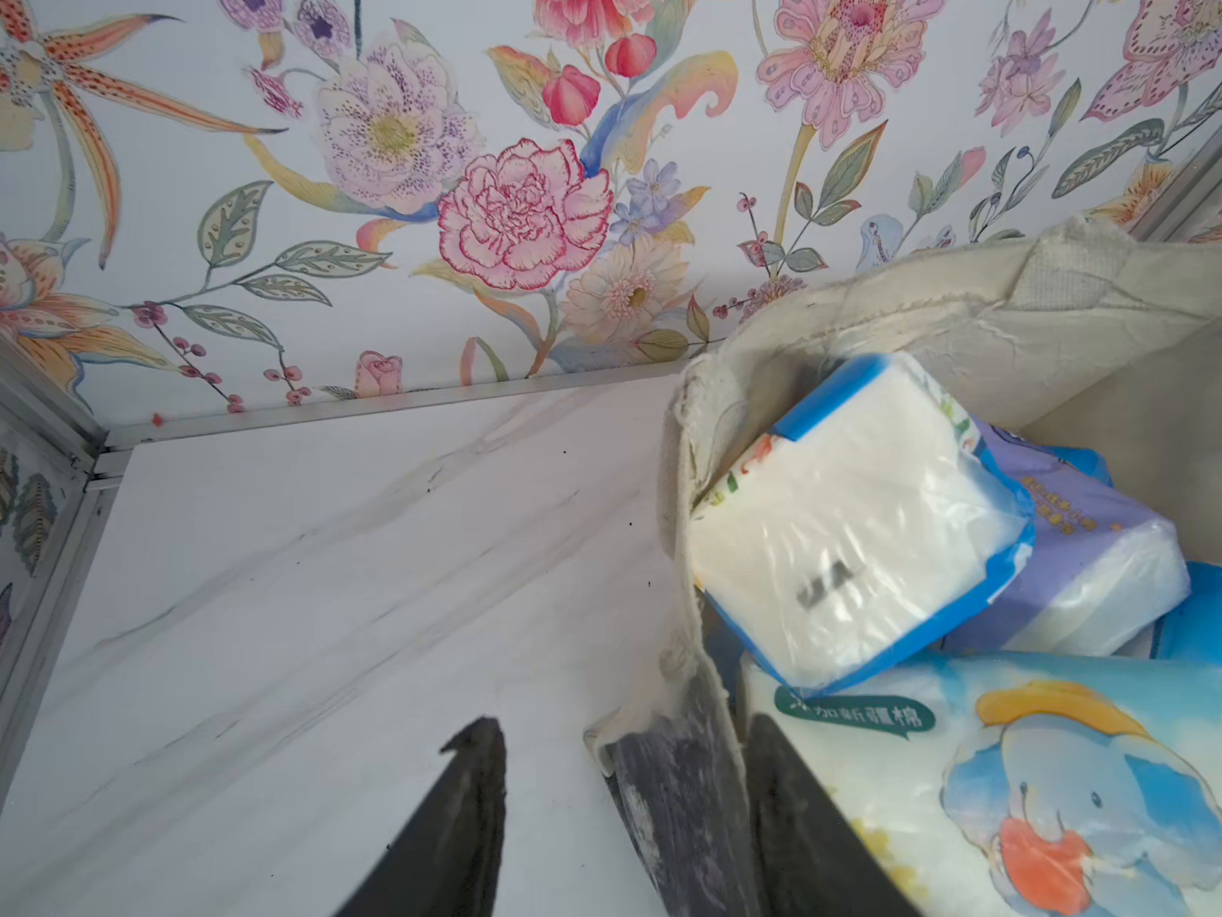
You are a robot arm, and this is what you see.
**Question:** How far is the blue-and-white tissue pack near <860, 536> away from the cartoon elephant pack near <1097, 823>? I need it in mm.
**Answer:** 87 millimetres

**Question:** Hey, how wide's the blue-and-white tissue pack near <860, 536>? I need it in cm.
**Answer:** 8.6 centimetres

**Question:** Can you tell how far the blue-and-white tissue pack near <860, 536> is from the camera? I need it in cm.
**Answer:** 14.4 centimetres

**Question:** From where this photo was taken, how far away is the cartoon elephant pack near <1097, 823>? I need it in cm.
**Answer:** 13.2 centimetres

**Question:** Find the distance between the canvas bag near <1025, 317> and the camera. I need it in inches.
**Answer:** 8.0 inches

